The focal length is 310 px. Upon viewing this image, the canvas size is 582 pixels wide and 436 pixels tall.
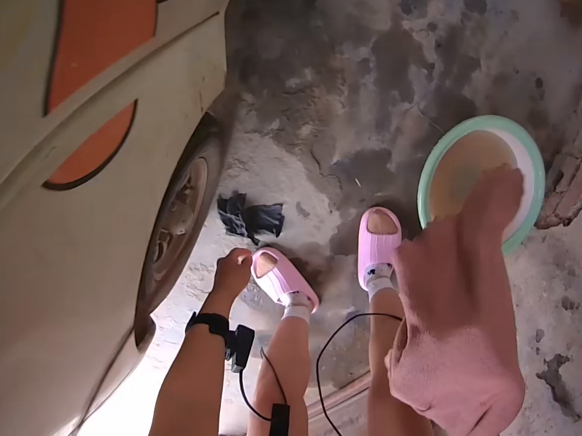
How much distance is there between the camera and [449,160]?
80.8 cm

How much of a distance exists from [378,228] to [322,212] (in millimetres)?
151

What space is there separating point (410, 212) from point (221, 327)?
0.556 meters

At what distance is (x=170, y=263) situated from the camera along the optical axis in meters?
0.649

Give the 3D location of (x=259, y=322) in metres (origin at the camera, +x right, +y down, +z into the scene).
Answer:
(-0.102, 0.341, 0.960)

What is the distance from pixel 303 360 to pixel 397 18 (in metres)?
0.820

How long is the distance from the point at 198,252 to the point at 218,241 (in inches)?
3.08

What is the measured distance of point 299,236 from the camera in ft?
2.722

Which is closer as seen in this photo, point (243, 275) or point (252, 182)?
point (243, 275)

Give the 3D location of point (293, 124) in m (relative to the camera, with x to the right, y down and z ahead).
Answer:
(0.006, -0.223, 0.713)

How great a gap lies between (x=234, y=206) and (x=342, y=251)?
0.315 meters

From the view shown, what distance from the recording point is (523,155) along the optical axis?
58.8cm

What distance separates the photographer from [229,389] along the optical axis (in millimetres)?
1116

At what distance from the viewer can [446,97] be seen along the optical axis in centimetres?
65.3

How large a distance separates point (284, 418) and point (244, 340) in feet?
0.597

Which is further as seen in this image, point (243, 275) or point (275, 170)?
point (275, 170)

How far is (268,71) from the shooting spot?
66.6 centimetres

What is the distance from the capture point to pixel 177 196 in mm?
618

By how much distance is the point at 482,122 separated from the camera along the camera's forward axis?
553mm

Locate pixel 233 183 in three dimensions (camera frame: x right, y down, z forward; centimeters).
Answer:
(-14.6, -9.0, 78.3)
